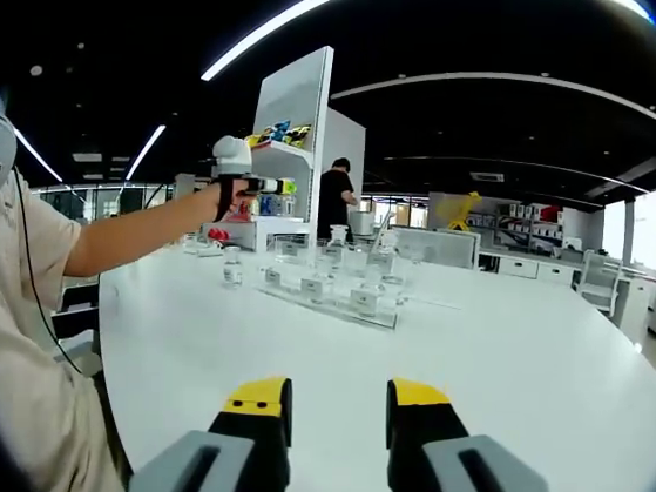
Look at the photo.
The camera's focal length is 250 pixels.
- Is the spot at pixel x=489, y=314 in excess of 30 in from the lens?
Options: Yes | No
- No
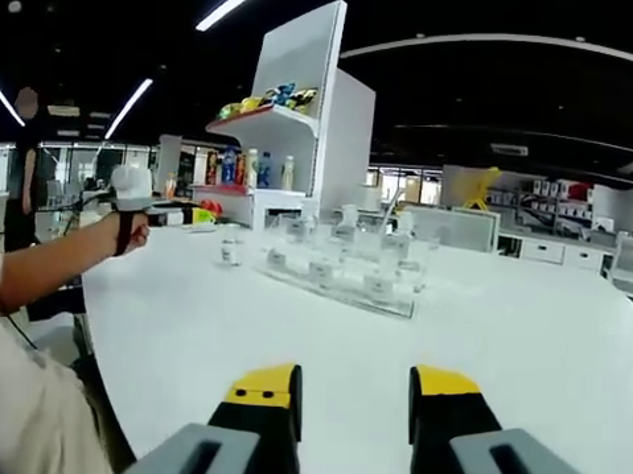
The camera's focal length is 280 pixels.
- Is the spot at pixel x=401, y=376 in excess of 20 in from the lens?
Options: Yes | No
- No
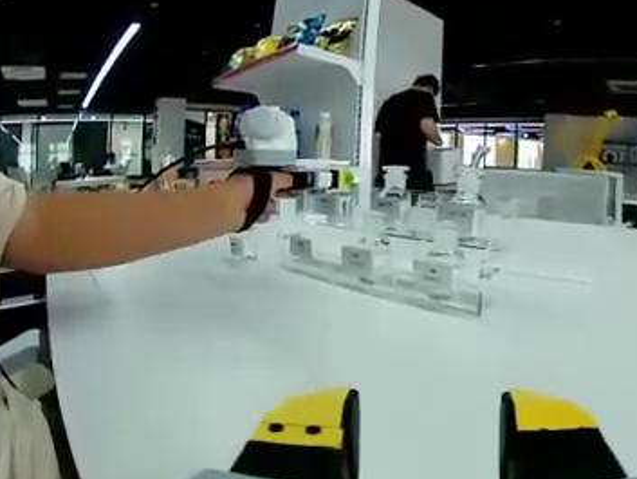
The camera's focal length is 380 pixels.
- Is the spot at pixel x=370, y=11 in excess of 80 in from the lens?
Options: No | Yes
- No
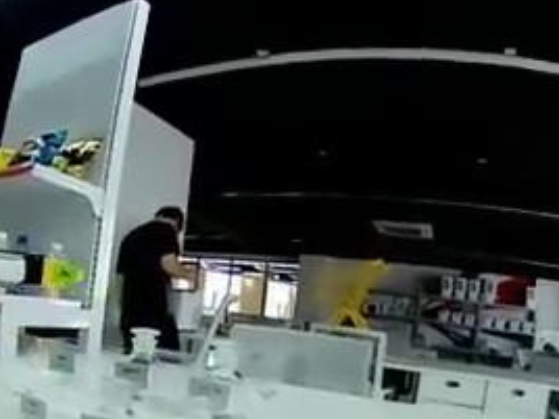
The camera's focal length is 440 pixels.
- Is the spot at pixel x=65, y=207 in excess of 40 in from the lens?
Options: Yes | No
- Yes
